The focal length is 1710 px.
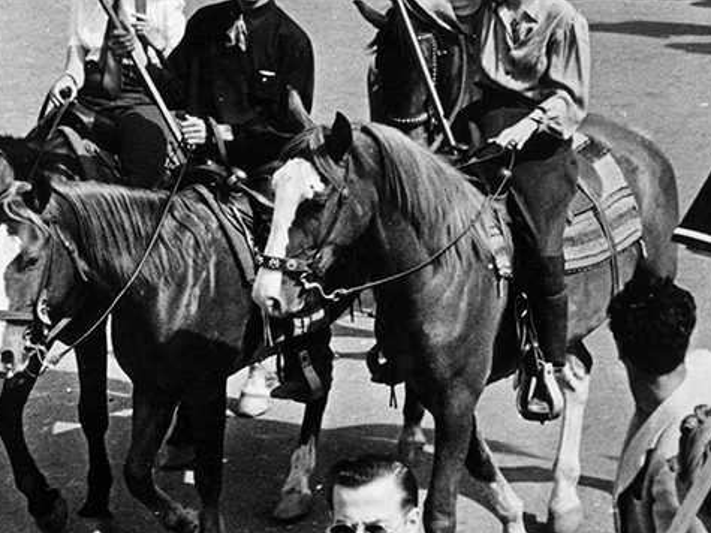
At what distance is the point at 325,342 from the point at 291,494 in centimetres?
75

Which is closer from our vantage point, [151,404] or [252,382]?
[151,404]

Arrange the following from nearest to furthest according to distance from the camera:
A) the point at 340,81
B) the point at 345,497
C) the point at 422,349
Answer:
the point at 345,497 < the point at 422,349 < the point at 340,81

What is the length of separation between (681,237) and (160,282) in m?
3.05

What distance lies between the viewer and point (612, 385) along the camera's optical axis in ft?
31.0

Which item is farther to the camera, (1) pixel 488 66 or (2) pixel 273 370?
(2) pixel 273 370

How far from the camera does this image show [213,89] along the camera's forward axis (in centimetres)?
812

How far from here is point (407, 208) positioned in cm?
695

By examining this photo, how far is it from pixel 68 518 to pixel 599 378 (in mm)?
3165

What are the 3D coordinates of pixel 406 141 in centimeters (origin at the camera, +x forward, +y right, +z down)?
(701, 21, -51)

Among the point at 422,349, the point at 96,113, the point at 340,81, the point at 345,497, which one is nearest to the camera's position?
the point at 345,497

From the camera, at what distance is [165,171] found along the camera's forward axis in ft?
27.1

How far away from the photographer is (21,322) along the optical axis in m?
6.69

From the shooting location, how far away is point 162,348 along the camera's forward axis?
7156 millimetres

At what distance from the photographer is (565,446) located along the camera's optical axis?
317 inches

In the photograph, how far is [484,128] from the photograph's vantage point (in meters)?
7.88

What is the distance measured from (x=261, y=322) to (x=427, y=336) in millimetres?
741

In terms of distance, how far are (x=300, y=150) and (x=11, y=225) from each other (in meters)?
1.19

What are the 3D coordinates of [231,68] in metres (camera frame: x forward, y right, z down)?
(8.06, -0.59, -0.94)

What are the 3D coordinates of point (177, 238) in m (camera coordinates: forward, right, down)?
(7.18, -0.75, -0.12)

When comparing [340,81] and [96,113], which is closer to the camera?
[96,113]

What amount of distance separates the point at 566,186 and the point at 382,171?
3.88 feet

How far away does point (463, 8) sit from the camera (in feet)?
29.6
